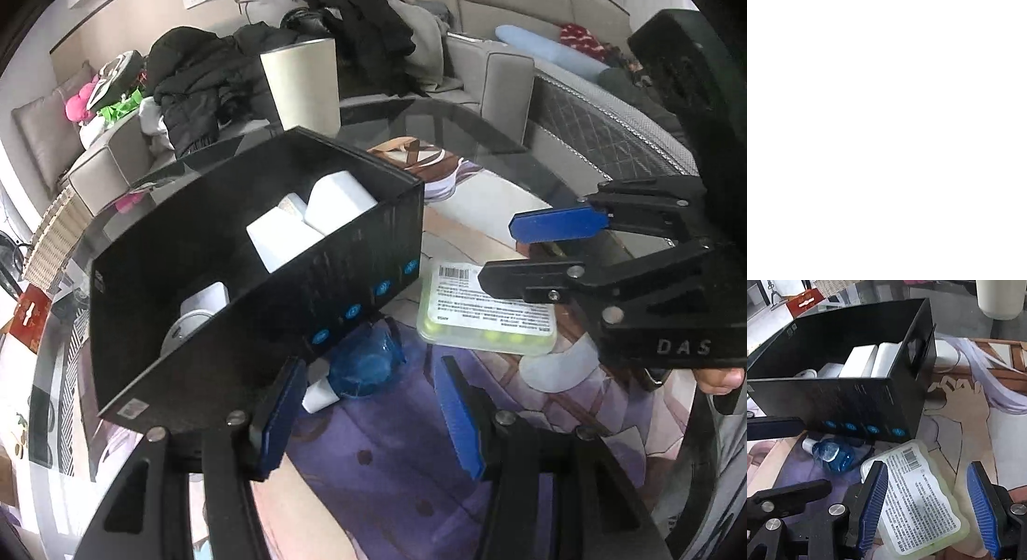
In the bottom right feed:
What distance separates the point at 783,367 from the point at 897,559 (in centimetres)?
23.9

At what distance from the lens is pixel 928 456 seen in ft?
0.516

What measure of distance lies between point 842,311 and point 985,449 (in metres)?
0.206

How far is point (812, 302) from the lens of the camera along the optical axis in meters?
1.311

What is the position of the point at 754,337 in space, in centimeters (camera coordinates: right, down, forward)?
(-144.2, -82.5, 194.4)

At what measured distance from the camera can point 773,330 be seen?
6.161ft

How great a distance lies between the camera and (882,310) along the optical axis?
0.215m

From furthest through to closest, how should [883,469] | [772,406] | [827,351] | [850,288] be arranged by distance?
[850,288] > [827,351] > [772,406] > [883,469]

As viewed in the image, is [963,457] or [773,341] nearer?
[963,457]

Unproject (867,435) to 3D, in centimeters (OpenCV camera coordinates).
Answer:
(-1.7, 1.3, 19.4)

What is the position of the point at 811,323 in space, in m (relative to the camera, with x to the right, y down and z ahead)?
(-0.100, -0.119, 0.254)

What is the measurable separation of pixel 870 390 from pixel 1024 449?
0.126m

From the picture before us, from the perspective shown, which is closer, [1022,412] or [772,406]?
[1022,412]

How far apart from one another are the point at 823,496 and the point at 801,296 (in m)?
1.497

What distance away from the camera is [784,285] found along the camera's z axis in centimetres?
223.4

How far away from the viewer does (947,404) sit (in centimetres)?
19.9

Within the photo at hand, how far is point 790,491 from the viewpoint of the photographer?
127 mm

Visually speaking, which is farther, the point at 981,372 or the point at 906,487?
the point at 981,372

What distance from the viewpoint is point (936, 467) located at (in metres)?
0.151

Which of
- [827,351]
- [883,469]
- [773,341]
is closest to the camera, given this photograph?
[883,469]

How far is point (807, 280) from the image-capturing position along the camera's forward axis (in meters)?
1.306

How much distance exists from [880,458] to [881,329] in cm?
14.5

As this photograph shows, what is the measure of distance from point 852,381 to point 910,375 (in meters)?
0.047
